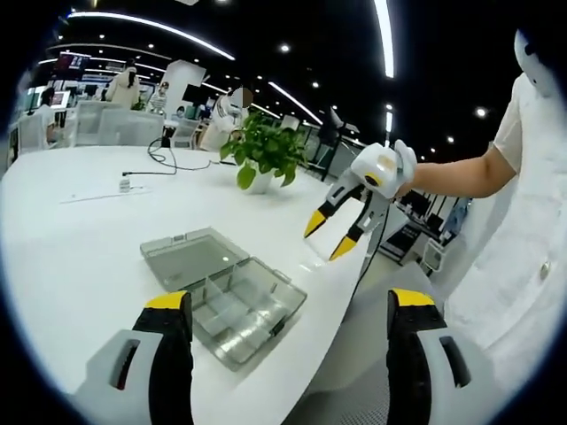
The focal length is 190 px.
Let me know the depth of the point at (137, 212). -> 13.2 inches
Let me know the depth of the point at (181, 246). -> 11.3 inches
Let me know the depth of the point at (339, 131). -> 81.6 inches
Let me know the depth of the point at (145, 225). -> 12.4 inches
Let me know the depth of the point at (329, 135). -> 80.6 inches
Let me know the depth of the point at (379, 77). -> 103.3 inches
